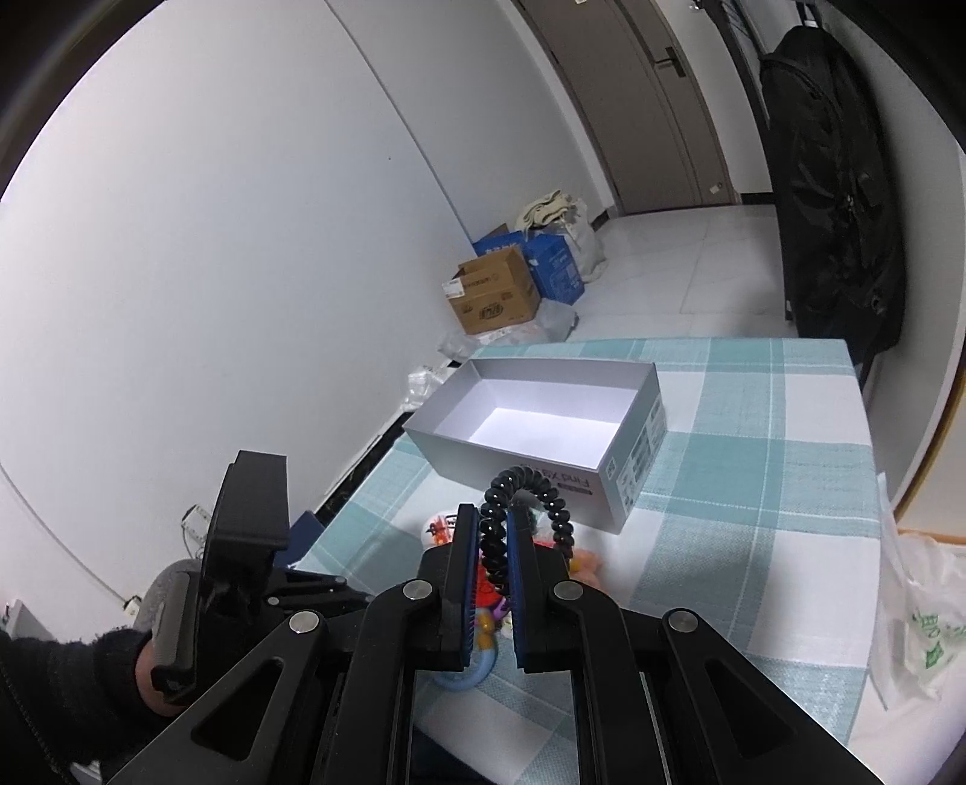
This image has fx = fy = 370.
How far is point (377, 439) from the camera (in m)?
1.194
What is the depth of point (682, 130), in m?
1.522
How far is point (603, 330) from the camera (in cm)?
122.7
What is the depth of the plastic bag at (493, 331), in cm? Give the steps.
Real size ~ 50.0 cm
Edge pixels: (440, 343), (576, 315)
Apparent size = sqrt((576 - 440)**2 + (343 - 315)**2) = 139 px
Depth = focal length * real size / apparent size = 370 * 50.0 / 139 = 133.1 cm
